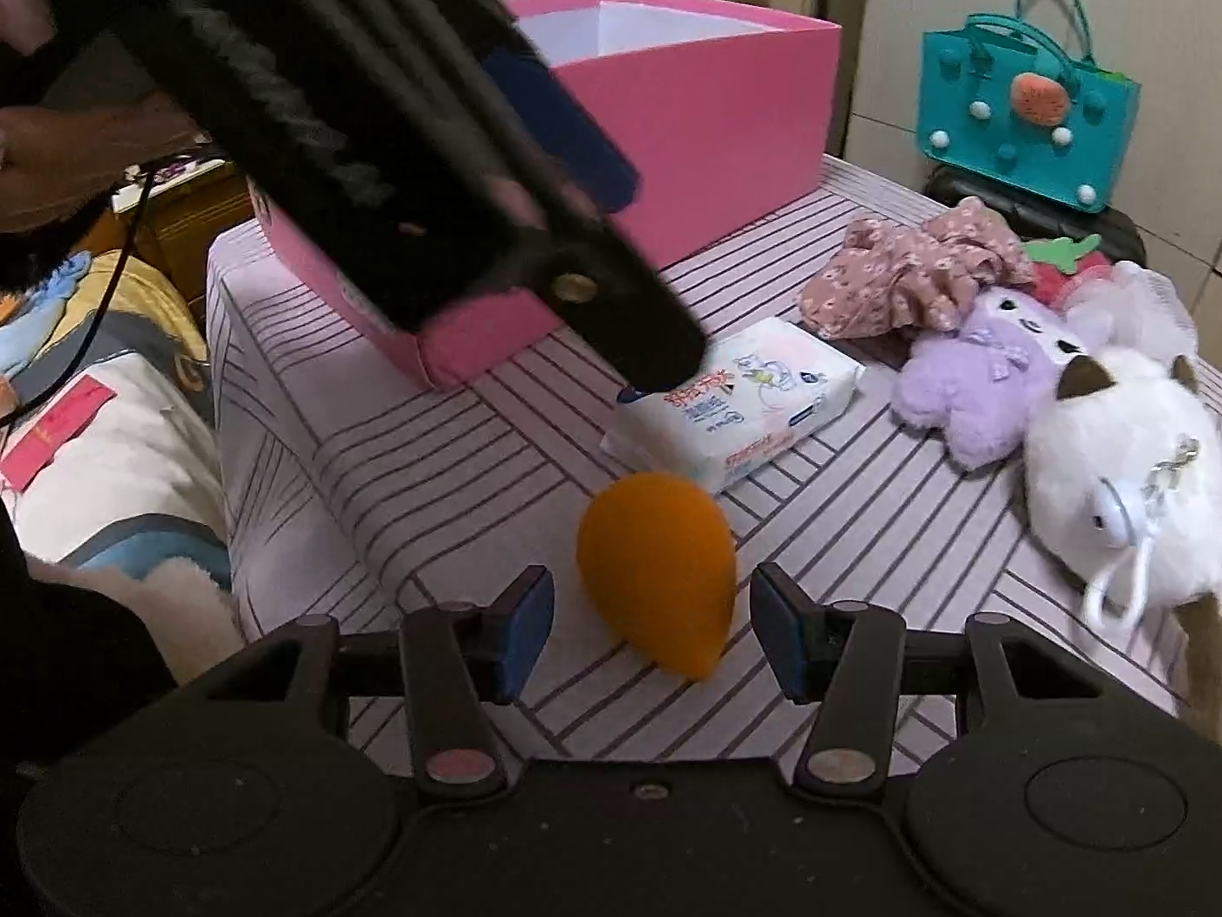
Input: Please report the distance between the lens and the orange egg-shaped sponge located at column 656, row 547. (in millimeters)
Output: ~146 millimeters
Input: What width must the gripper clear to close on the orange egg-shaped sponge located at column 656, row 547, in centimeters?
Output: ~4.0 centimeters
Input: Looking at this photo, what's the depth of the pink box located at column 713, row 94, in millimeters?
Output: ~251 millimeters
